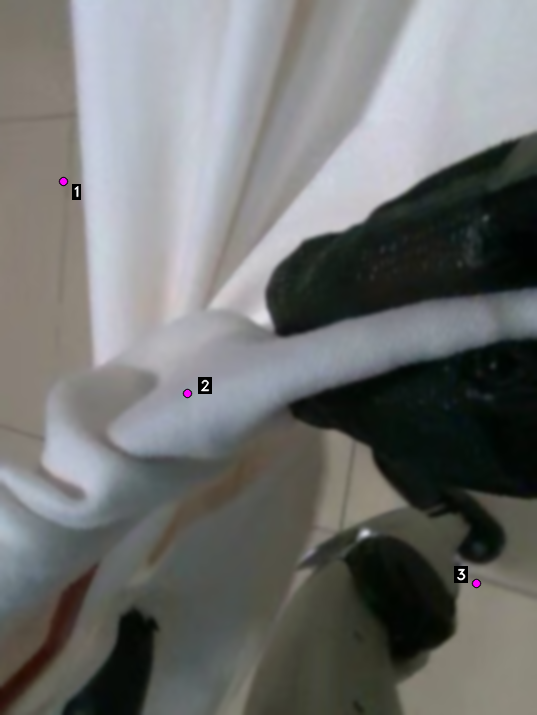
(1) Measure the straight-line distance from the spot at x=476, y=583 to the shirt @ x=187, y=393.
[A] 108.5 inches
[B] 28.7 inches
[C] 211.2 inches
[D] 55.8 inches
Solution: [B] 28.7 inches
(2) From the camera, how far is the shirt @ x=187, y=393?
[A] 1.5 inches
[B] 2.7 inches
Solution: [B] 2.7 inches
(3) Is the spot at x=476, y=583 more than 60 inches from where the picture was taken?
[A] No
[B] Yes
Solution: [A] No
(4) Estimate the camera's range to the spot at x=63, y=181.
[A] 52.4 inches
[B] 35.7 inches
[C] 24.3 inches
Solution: [B] 35.7 inches
